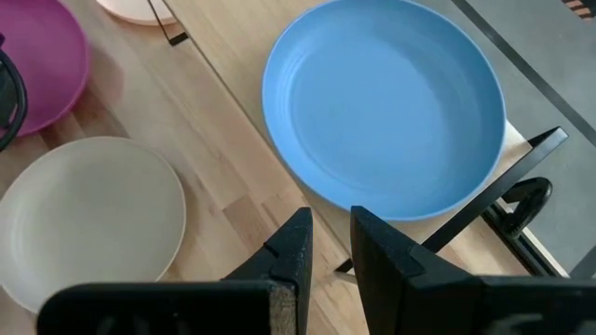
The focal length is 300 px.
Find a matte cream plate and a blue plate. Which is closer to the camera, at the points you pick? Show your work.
Matte cream plate: pixel (94, 212), depth: about 36.1 cm
Blue plate: pixel (384, 105), depth: about 25.1 cm
Comparison: 25.1 < 36.1
Closer: blue plate
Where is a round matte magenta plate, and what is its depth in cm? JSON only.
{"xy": [47, 47], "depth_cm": 40.3}
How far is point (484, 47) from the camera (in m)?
1.526
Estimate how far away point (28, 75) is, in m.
0.396
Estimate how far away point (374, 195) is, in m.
0.225
